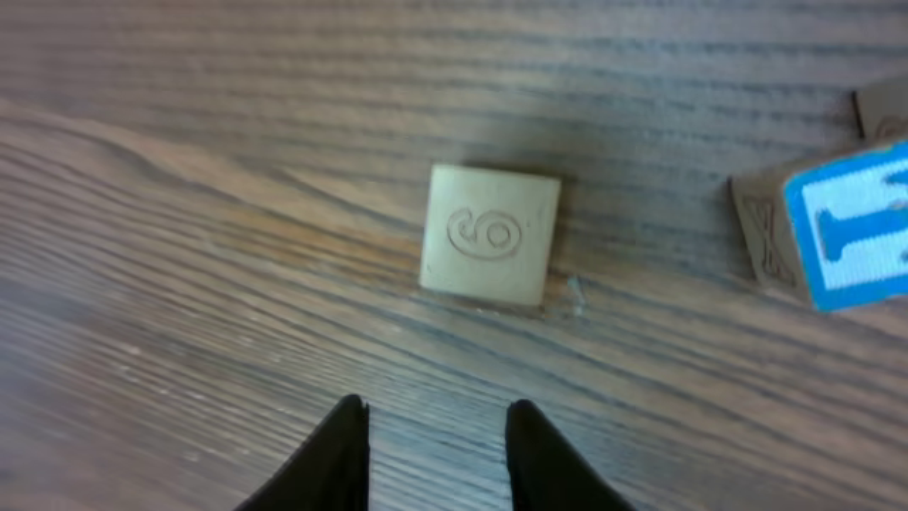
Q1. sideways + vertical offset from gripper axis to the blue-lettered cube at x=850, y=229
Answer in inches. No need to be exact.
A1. Right 3in, up 1in.

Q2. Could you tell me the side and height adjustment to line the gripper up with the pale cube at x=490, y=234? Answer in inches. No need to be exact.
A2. Right 0in, up 1in.

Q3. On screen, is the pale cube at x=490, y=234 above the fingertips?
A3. Yes.

